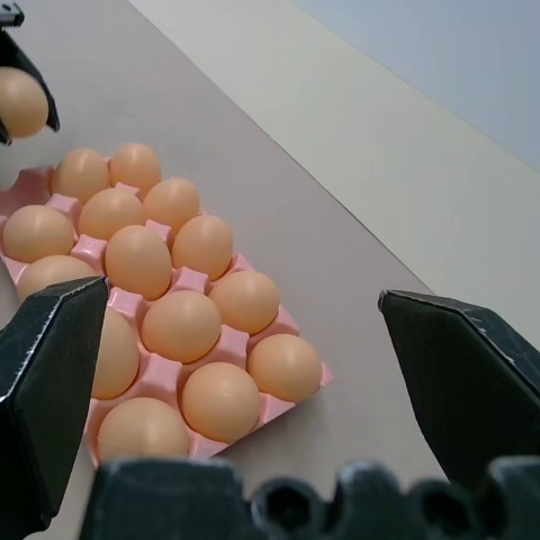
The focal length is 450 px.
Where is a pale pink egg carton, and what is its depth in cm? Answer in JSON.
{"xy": [160, 379], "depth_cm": 22.2}
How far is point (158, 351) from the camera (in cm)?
23.8
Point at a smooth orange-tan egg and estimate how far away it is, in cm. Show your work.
Location: (182, 323)
Opposite edges: (149, 311), (216, 339)
Span in the image = sqrt((216 - 149)^2 + (339 - 311)^2) = 73 px
Physical span ≈ 4.0 cm
Depth = focal length * physical span / span in the image = 450 * 4.0 / 73 = 24.7 cm
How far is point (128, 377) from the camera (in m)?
0.220
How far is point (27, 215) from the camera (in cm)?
26.6
